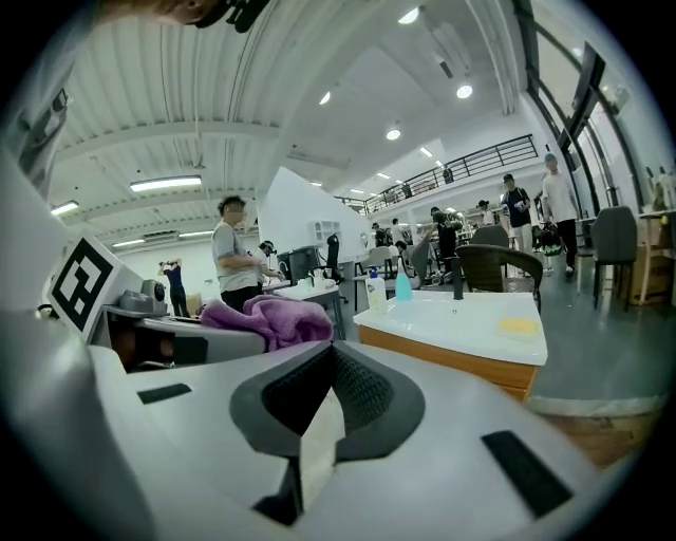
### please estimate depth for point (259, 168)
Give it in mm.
2495 mm

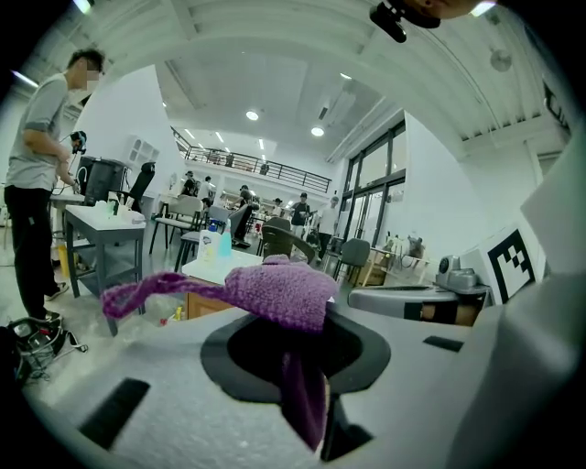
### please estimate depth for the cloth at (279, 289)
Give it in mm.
62 mm

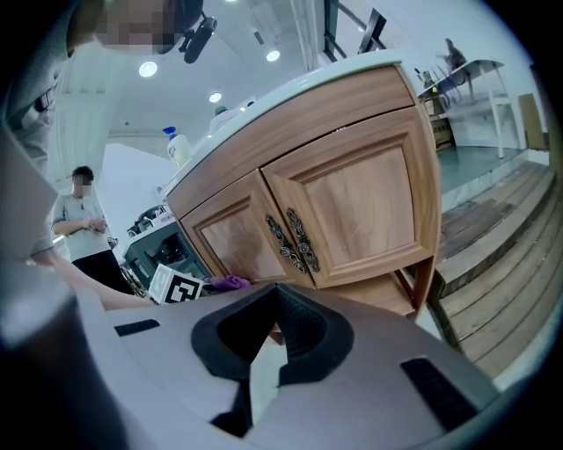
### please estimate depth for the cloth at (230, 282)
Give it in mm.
309 mm

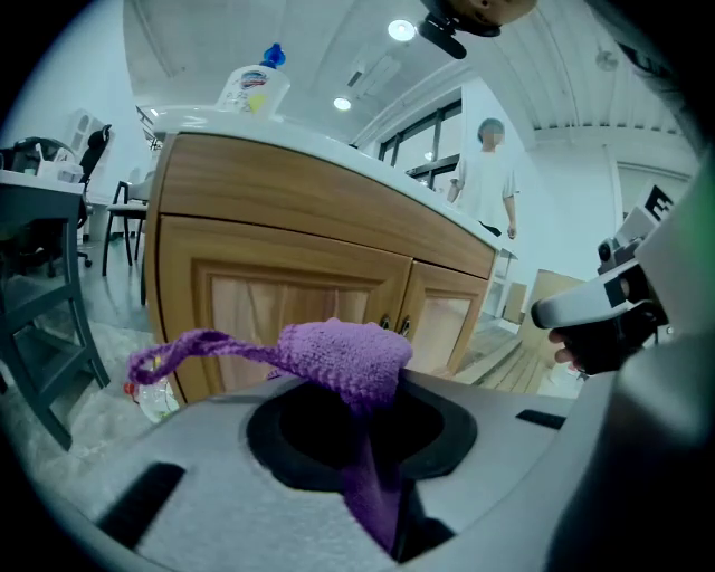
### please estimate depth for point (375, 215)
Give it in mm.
176 mm

